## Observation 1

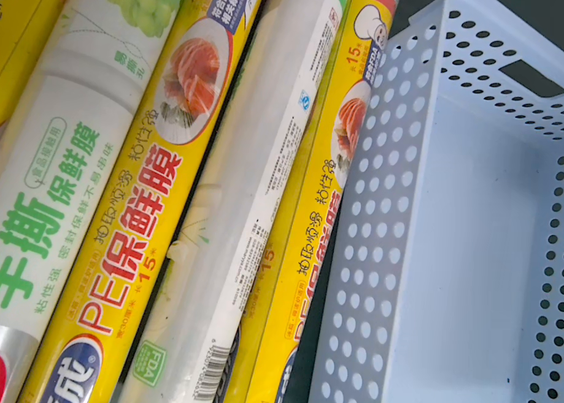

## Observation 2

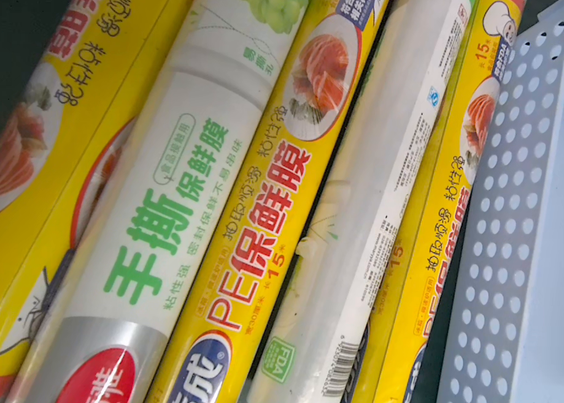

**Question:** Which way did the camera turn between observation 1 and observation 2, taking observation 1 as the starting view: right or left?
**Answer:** left

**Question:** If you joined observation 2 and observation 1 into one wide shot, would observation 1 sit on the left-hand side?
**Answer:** no

